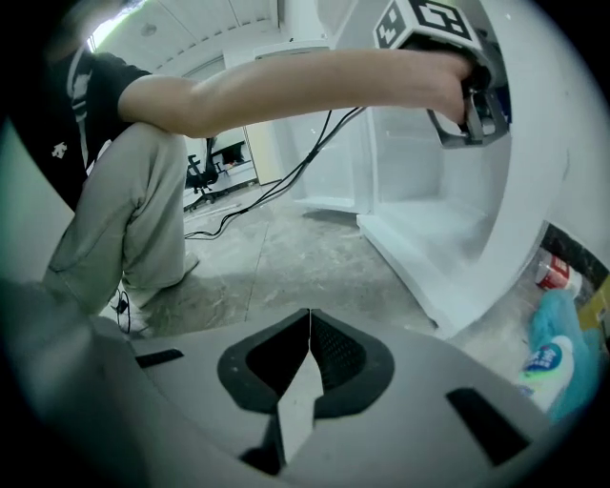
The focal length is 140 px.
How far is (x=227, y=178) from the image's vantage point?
2349 mm

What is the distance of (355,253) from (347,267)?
45 millimetres

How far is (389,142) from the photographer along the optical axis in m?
0.221

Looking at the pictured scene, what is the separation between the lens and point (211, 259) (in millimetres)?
422

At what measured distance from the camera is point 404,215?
23.1 centimetres

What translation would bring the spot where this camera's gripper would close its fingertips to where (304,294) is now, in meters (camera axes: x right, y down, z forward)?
(0.004, 0.038, 0.131)

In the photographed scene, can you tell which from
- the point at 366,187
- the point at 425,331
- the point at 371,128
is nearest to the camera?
the point at 425,331

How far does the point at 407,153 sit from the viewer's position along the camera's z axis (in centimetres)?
22.9

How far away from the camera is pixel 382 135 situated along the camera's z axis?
215mm

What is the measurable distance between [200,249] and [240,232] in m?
0.188

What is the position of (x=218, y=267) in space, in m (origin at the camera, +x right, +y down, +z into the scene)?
(-0.252, 0.074, 0.374)

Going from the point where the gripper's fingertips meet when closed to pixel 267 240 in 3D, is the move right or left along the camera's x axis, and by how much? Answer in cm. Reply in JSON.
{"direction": "left", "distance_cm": 11.4}

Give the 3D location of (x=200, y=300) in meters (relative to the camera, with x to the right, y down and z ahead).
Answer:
(-0.242, 0.135, 0.272)

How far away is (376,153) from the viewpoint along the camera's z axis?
23.6 centimetres

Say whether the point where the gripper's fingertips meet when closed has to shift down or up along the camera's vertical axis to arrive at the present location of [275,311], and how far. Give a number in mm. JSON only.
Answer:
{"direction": "down", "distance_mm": 58}

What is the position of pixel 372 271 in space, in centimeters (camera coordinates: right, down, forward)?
(11.8, 5.3, 24.3)

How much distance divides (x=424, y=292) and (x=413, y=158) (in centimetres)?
26.3

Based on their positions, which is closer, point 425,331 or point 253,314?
point 425,331

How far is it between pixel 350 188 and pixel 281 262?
0.253 meters

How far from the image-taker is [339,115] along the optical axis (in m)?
0.256

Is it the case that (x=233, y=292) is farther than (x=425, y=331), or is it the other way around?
(x=233, y=292)

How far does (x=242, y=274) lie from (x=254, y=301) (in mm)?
101

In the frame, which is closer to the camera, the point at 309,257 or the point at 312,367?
the point at 312,367

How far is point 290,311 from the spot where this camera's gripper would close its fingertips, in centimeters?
12.2

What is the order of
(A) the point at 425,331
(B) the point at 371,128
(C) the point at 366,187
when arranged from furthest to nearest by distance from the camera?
1. (C) the point at 366,187
2. (B) the point at 371,128
3. (A) the point at 425,331

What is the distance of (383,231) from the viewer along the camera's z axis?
0.258m

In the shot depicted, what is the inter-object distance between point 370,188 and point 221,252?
19.05 inches
